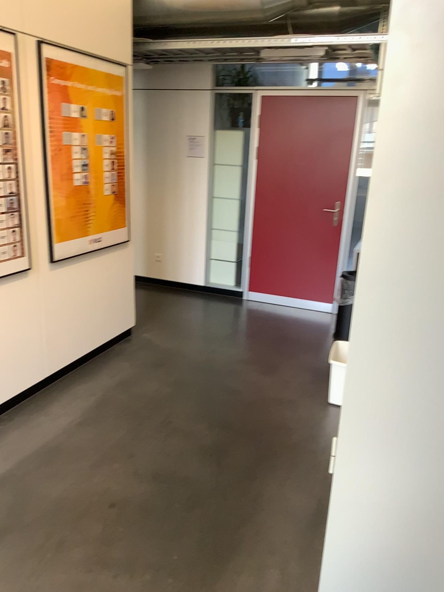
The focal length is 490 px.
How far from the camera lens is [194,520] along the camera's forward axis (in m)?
2.20

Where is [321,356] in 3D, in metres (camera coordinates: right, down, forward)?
(0.82, 0.54, 4.01)

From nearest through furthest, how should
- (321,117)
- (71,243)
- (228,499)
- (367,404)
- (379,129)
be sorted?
1. (379,129)
2. (367,404)
3. (228,499)
4. (71,243)
5. (321,117)

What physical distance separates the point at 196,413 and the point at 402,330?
228cm

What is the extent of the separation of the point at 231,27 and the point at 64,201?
233 cm

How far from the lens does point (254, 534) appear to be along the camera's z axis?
2123 mm

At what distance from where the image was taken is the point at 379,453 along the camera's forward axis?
3.41 feet

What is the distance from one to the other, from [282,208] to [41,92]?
2724 millimetres

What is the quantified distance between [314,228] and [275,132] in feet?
3.42

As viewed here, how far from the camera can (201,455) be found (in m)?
2.66

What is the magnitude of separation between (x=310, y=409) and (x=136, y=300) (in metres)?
2.23

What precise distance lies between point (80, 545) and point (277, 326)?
2914 millimetres

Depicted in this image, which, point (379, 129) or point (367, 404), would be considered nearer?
point (379, 129)

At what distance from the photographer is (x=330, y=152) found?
4773mm

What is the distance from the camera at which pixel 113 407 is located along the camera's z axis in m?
3.10

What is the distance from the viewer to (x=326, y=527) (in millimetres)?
1175

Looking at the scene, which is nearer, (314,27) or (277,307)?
(314,27)

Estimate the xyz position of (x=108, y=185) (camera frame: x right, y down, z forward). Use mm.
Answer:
(-825, -766, 3607)

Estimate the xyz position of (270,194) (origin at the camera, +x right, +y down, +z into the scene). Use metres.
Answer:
(0.50, -0.97, 4.99)

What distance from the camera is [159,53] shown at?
446cm

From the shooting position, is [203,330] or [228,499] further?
[203,330]

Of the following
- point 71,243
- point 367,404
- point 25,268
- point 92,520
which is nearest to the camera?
point 367,404

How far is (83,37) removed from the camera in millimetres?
3145
